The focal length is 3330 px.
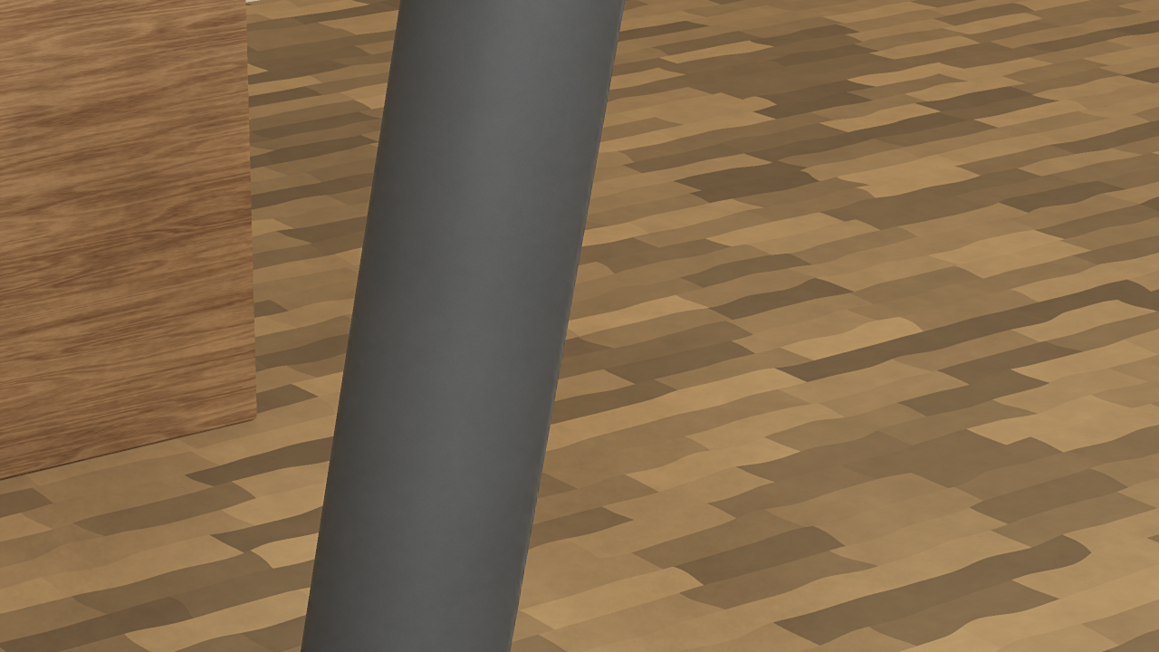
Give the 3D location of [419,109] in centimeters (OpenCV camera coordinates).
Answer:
(-4.8, -6.6, 100.6)

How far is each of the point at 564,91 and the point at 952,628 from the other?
95.74 inches

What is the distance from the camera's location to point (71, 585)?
3.46 meters

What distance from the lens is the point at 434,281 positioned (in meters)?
1.02

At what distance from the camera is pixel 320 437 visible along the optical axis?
3876 mm

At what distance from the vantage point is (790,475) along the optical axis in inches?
148.49

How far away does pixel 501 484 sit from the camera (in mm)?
1045

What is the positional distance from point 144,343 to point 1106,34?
8.085 ft

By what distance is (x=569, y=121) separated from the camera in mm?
1006

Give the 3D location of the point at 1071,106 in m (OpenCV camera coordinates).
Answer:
(0.785, -0.350, 5.305)

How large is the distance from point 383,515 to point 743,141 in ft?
13.38

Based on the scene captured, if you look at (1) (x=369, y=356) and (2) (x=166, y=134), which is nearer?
(1) (x=369, y=356)

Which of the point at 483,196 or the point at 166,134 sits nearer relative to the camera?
the point at 483,196

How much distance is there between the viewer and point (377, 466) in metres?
1.04

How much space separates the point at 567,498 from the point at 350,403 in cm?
266.1

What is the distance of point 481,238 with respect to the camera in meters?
1.01

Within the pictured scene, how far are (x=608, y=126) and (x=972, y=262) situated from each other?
2.755 feet

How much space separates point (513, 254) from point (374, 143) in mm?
4076

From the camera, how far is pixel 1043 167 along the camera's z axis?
4.97m

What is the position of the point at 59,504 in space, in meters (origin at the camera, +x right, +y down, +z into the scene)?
(-0.574, 0.197, 3.674)
